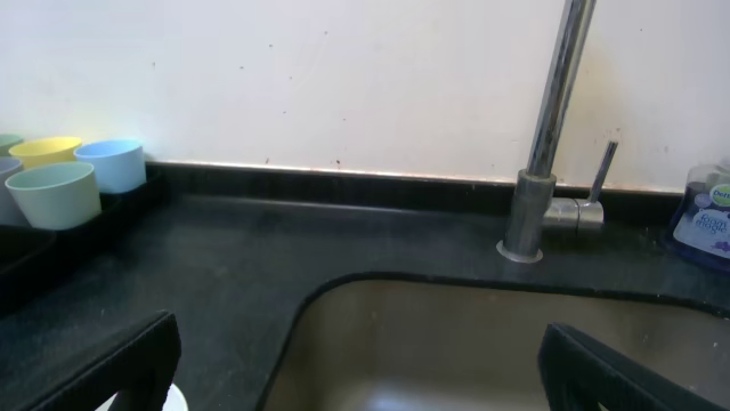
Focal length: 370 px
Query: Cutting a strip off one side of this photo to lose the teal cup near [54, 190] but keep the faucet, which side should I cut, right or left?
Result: left
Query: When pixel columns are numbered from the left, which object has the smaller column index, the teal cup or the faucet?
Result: the teal cup
